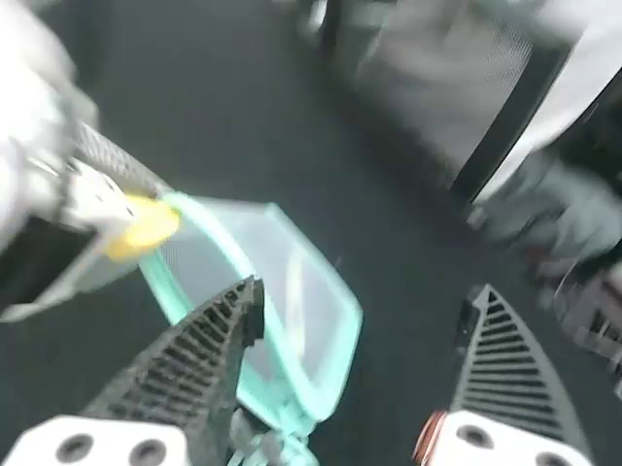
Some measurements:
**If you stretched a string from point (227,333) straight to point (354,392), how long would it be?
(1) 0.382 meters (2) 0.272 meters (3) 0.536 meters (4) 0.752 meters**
(2)

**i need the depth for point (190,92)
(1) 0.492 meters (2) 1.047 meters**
(1)

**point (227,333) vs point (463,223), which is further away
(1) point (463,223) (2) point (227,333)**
(1)

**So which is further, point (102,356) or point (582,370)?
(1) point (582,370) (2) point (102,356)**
(1)

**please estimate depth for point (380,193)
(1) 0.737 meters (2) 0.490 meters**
(2)

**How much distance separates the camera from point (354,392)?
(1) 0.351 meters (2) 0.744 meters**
(1)

